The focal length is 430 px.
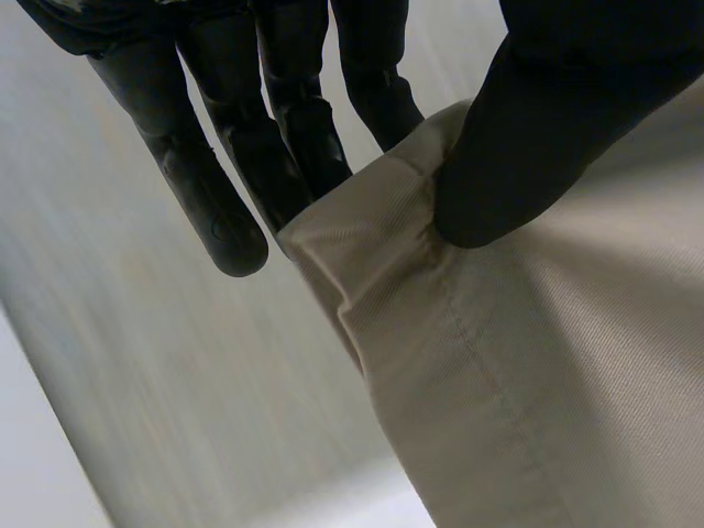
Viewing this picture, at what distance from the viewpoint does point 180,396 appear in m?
0.59

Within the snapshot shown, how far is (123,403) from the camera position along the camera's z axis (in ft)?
1.92

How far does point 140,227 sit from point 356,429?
40.9 cm

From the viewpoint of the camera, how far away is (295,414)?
0.61 metres

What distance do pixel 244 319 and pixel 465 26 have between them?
0.47 m

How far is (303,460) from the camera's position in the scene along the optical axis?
61.0 centimetres

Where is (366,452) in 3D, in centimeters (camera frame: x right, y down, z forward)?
(2.0, 26.6, 61.8)

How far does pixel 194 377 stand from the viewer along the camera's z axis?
23.36 inches

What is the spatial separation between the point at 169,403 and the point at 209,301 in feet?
0.49

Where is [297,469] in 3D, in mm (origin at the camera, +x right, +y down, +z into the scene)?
(-79, 286, 610)

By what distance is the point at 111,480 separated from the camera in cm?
58.9

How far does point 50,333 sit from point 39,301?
1.76 inches

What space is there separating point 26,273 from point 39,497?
29.3cm

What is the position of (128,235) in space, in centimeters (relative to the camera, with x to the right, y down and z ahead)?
(-29.9, -4.2, 57.2)

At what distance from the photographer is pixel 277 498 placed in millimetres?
608

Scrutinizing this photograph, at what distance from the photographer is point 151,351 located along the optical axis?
586 mm

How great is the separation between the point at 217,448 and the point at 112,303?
0.805 feet

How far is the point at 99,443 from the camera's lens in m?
0.59
